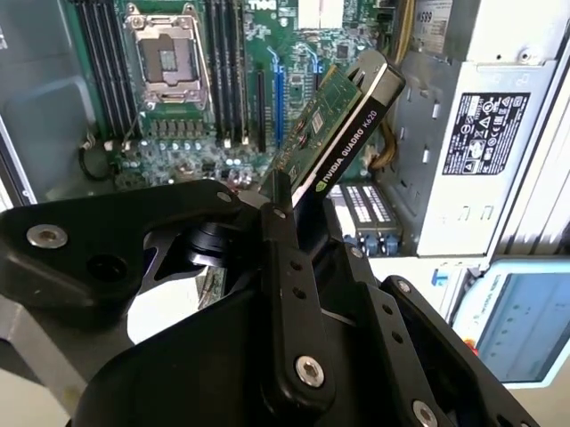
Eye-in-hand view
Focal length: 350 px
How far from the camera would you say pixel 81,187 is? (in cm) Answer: 36.6 cm.
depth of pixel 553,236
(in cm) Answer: 51.9 cm.
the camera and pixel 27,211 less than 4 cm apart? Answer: No.
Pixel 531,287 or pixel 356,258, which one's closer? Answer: Pixel 356,258.
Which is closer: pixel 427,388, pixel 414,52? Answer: Pixel 427,388.
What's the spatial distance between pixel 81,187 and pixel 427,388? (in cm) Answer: 38.7 cm.
